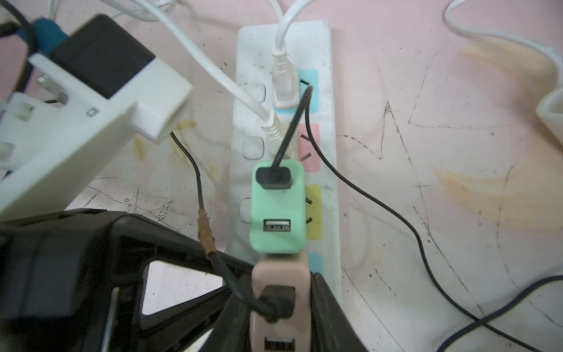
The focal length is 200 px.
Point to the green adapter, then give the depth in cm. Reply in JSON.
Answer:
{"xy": [277, 210], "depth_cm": 8.9}

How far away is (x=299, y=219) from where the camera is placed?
8.7cm

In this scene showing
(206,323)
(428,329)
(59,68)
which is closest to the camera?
(59,68)

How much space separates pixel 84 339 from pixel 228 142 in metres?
0.138

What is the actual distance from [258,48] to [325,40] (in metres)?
0.055

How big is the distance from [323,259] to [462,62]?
0.648ft

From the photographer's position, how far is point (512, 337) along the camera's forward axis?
12.9 cm

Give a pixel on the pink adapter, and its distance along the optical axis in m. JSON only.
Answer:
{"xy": [279, 267], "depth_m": 0.078}

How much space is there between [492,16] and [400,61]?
0.092 m

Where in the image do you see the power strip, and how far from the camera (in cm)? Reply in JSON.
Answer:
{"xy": [316, 42], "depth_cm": 15.7}

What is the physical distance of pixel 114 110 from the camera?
0.283 ft

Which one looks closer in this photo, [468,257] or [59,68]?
[59,68]

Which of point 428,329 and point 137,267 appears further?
point 428,329

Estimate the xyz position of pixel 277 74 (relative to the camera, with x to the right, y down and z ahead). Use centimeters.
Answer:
(-0.1, -5.8, 12.4)

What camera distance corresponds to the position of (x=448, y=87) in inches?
6.60

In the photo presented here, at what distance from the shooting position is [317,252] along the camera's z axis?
0.129 metres

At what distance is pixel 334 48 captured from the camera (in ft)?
0.609

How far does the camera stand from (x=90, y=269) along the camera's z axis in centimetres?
7.0

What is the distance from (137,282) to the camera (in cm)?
8.8

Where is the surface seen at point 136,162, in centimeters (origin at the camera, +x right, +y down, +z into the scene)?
(-13.4, -1.0, 18.6)
